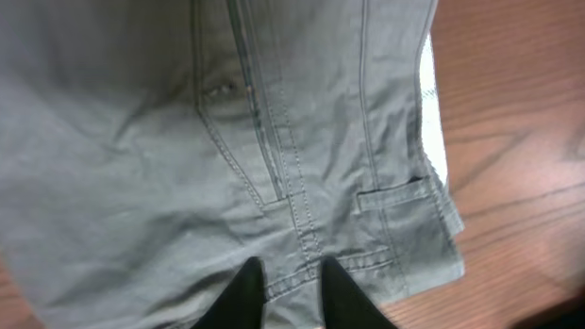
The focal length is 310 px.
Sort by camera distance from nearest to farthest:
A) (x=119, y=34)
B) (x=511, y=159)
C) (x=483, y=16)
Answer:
(x=119, y=34), (x=483, y=16), (x=511, y=159)

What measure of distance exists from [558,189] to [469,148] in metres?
0.110

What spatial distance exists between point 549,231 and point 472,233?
0.289ft

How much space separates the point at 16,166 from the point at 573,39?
1.280 feet

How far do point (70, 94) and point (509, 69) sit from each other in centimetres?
29.5

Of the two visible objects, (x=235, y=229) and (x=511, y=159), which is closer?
(x=235, y=229)

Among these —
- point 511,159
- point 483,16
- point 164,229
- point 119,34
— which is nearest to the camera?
point 119,34

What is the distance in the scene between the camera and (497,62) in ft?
0.743

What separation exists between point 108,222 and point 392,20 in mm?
216

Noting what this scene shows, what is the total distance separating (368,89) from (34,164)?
20.3 cm

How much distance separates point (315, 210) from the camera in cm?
21.3

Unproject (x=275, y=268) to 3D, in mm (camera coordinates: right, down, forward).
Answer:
(-11, 70, 206)

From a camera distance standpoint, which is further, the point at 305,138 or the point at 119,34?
the point at 305,138

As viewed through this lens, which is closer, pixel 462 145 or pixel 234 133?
pixel 234 133

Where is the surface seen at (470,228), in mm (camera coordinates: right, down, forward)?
(150, 54, 256)

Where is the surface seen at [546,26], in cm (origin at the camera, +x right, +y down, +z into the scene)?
(19.2, -10.4, 23.0)

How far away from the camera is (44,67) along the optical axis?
6.24 inches

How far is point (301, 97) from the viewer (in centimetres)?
19.6

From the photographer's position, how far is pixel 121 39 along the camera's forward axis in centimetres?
16.4

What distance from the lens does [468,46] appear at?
8.56 inches

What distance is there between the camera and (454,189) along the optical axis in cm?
24.3

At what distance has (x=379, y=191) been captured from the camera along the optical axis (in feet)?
0.716

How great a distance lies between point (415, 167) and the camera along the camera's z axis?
22.1 cm
